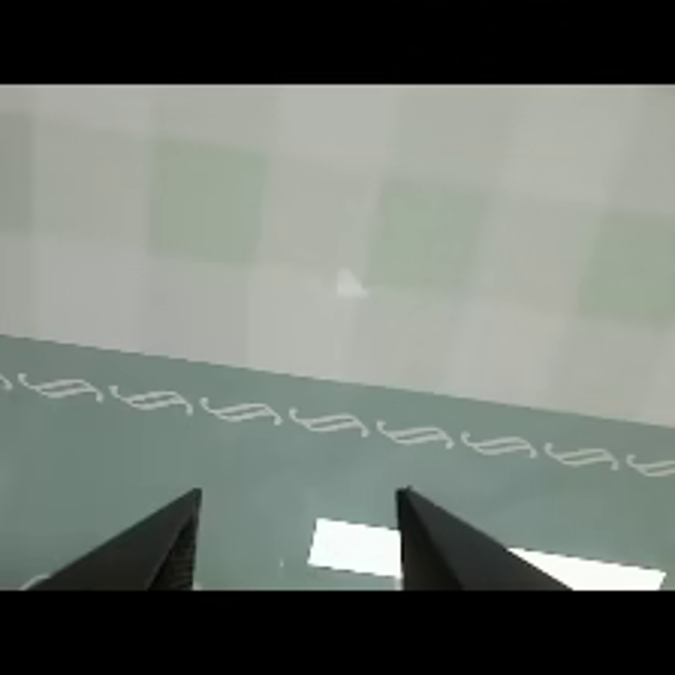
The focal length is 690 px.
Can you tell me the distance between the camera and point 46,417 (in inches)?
11.04

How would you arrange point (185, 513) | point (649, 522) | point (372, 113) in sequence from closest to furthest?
1. point (185, 513)
2. point (372, 113)
3. point (649, 522)

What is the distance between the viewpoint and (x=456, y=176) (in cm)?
24.5

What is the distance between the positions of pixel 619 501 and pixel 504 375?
0.081 m

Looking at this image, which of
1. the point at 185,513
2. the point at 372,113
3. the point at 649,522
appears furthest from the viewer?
the point at 649,522

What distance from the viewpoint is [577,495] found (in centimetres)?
29.6

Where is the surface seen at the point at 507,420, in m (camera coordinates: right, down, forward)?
(0.088, 0.018, 0.282)

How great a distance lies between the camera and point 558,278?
10.22 inches

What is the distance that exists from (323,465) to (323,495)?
0.59 inches

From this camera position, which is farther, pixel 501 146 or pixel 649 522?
pixel 649 522

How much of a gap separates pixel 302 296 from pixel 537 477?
128 mm

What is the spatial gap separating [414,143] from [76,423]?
0.556 feet

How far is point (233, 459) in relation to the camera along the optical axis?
290 millimetres

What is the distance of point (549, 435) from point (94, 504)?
0.194 m

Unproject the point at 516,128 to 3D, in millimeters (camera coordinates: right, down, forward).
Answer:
(77, -86, 239)

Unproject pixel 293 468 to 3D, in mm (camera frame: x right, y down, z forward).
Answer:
(0, 39, 291)

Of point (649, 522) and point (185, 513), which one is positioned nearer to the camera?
point (185, 513)

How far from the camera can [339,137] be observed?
0.239m

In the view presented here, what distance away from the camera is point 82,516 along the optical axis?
29.9cm

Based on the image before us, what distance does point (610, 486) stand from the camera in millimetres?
294

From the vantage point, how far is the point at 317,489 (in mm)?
295

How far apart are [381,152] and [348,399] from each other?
0.313 ft

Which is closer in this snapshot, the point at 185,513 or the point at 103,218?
the point at 185,513
